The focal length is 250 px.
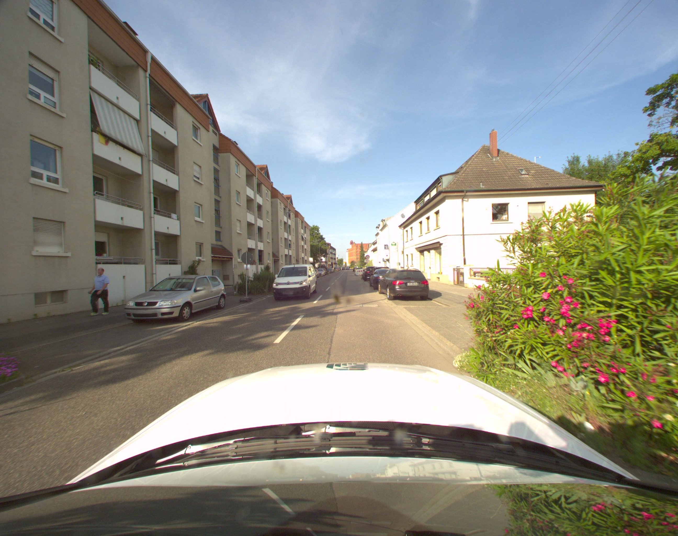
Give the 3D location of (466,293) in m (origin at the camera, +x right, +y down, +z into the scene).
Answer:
(1.68, 0.37, 3.46)

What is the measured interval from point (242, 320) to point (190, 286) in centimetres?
232

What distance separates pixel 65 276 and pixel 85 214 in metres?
2.56

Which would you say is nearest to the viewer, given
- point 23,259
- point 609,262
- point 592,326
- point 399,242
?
point 609,262

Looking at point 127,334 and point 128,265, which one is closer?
point 127,334

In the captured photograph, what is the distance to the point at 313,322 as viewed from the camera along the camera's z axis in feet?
23.0

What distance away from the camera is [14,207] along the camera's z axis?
8033 mm

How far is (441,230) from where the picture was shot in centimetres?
2055

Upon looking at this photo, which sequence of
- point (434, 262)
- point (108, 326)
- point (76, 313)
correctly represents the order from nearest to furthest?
1. point (108, 326)
2. point (76, 313)
3. point (434, 262)

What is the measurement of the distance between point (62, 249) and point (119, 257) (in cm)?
372

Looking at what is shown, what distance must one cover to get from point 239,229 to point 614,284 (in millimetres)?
26369

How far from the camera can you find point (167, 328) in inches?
278

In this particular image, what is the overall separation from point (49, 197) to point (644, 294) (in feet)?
49.4

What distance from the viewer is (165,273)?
14.6 meters

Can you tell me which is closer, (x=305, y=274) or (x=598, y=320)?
(x=598, y=320)

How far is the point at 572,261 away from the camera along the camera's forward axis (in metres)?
2.64

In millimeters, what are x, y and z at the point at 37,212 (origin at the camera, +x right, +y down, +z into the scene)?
(-10451, -1806, 8647)

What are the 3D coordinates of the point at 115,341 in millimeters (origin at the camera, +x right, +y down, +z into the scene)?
(-5164, 1682, 5736)

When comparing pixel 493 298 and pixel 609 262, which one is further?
pixel 493 298

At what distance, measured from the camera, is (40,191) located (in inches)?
345

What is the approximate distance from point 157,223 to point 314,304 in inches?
417

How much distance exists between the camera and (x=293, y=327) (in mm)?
6563

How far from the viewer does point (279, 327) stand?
649 centimetres
